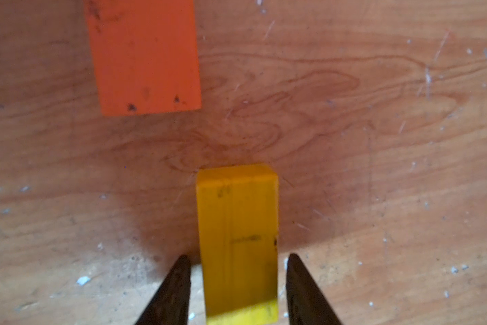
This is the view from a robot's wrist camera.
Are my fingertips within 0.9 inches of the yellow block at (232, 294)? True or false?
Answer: True.
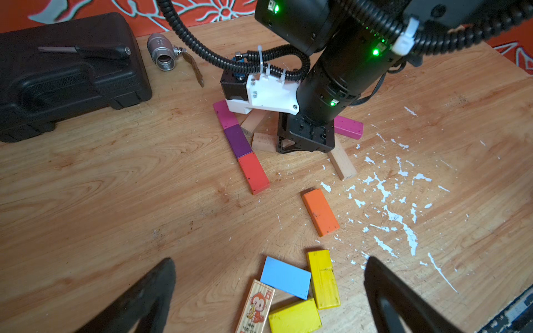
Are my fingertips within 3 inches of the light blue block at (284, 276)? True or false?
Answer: False.
